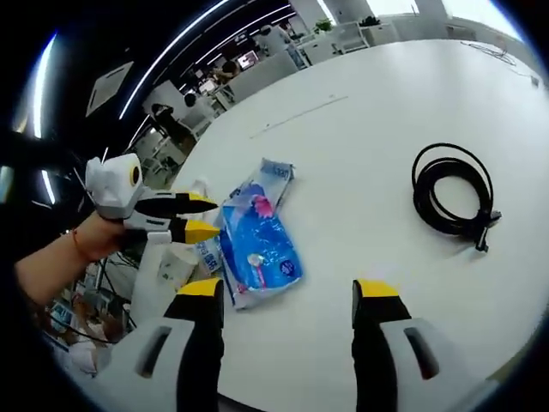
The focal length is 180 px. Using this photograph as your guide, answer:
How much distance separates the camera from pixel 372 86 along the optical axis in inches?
13.84

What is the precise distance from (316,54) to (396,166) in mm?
3021

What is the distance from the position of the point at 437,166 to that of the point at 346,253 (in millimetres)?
154

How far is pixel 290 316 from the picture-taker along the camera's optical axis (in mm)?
164

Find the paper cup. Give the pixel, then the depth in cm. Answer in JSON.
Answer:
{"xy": [176, 265], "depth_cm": 24.2}

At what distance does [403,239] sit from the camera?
0.494 feet

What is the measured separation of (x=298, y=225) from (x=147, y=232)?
192 millimetres

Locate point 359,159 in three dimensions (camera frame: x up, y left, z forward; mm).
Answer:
(60, -110, 242)

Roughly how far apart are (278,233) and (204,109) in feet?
9.57

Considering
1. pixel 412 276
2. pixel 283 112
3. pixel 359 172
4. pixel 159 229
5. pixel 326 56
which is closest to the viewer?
pixel 412 276

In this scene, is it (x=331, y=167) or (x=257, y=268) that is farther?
(x=331, y=167)

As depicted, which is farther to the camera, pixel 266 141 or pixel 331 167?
pixel 266 141

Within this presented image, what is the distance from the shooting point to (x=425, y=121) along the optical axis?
210 mm

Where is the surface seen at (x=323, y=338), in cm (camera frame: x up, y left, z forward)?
(-13.2, -3.8, 13.3)

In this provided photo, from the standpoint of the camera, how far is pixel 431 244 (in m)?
0.13

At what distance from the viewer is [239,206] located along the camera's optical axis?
0.25 meters

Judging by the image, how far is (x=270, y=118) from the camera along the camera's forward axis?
51.1cm

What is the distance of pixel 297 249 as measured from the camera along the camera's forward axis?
0.692ft
